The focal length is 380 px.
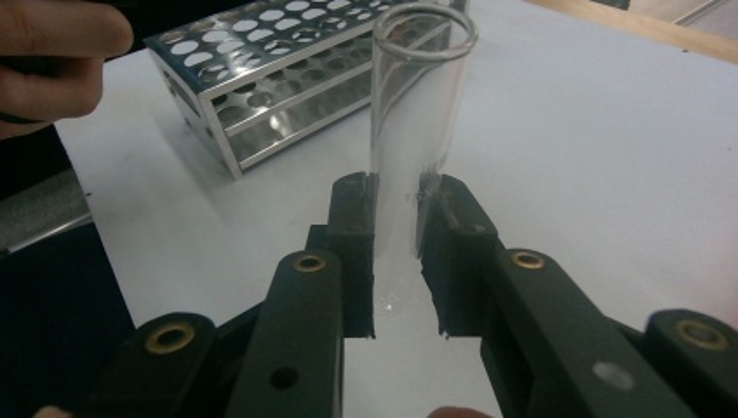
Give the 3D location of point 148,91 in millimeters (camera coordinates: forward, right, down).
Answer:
(368, -215, -115)

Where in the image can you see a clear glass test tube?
(422, 105)

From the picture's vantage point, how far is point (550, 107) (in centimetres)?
31.1

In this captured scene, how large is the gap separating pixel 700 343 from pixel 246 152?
0.863 feet

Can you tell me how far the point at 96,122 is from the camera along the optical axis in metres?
0.339

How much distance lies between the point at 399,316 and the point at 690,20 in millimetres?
2456

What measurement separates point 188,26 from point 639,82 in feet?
1.225

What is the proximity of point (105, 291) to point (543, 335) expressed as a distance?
1.000 ft

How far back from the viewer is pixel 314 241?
0.090 meters

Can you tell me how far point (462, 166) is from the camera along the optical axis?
0.271 meters

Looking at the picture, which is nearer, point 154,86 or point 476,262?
point 476,262

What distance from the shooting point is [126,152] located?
0.308 meters

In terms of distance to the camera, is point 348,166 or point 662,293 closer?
point 662,293

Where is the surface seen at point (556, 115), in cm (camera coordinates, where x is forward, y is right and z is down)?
(30.2, 15.1, -7.4)

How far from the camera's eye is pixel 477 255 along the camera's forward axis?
7.8cm

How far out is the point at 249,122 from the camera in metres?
0.256

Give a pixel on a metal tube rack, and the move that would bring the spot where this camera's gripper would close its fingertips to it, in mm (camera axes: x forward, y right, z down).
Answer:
[261, 60], offset (132, -78, -103)

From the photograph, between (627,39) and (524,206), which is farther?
(627,39)

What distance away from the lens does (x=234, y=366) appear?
0.211 feet
